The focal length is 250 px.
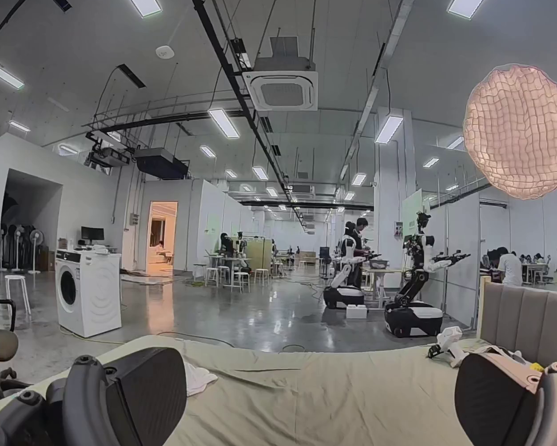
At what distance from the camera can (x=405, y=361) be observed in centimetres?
96.2

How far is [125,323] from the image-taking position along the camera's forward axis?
2674mm

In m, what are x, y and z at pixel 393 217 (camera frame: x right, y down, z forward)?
(3.005, -0.163, 6.127)

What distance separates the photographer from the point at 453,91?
4.83 meters

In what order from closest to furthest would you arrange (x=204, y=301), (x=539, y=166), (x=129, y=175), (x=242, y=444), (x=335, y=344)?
(x=242, y=444)
(x=539, y=166)
(x=335, y=344)
(x=204, y=301)
(x=129, y=175)

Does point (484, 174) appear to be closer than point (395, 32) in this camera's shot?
Yes

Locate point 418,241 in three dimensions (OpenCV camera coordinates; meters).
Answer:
(1.651, 0.213, 2.670)

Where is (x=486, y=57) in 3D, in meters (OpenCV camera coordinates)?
(4.166, -3.708, 3.308)

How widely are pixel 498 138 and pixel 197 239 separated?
7382 mm

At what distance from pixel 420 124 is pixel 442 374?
8.04 metres

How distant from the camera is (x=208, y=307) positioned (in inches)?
158.60

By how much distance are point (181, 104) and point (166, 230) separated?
12.678 ft

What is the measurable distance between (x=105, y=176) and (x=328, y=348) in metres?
8.08

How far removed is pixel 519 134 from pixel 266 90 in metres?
3.25

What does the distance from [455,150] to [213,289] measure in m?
9.10

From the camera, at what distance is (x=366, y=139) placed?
24.664 ft

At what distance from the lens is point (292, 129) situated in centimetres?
830.0

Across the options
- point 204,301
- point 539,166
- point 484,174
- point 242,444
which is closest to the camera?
point 242,444

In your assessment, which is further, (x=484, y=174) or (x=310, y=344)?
(x=310, y=344)

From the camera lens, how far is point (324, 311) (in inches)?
156.88

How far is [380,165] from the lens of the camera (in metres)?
6.43

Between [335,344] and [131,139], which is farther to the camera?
[131,139]

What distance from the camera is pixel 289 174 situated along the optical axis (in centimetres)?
961.0
